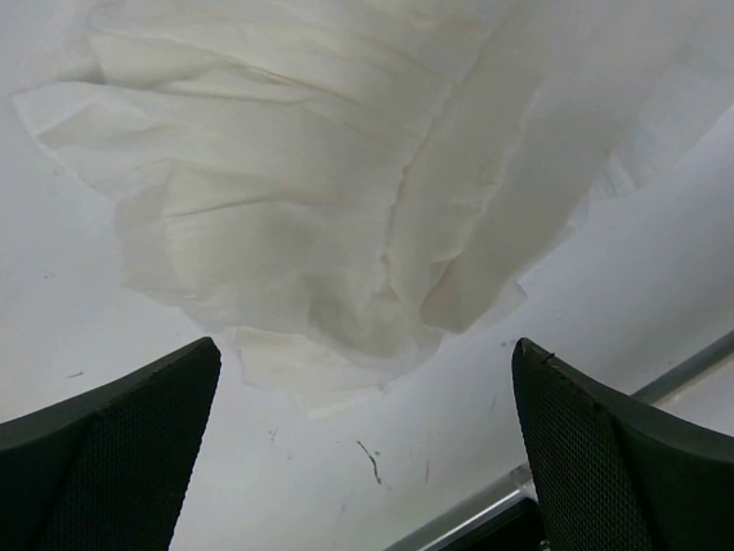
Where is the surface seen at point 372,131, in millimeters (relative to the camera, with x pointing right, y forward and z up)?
(3, 250, 70)

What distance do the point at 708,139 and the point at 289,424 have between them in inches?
11.24

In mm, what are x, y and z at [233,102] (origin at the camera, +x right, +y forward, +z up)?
(-64, 247, 83)

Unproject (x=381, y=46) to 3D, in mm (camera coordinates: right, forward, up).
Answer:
(7, 235, 106)

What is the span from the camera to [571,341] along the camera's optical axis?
0.29 meters

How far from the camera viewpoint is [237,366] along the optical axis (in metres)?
0.31

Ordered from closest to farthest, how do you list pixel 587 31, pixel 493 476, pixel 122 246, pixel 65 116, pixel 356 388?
pixel 587 31 → pixel 65 116 → pixel 122 246 → pixel 356 388 → pixel 493 476

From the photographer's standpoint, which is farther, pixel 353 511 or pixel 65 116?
pixel 353 511

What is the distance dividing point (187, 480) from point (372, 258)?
0.557 feet

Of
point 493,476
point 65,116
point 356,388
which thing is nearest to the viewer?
point 65,116

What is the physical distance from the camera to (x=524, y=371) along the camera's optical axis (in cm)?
13.1

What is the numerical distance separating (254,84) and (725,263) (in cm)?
26.8

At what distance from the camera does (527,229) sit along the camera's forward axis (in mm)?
268

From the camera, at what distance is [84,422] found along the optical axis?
0.09 meters

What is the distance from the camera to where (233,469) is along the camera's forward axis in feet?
1.12

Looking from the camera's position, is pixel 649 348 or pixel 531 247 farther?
pixel 649 348

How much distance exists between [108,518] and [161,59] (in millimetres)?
215

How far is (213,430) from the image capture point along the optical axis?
1.076 ft

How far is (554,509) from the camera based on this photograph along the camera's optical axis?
0.11 meters

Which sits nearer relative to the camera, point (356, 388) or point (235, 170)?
point (235, 170)

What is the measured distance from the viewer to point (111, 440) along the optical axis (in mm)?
90

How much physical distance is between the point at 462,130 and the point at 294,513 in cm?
28.1

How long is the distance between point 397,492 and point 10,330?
0.26 meters
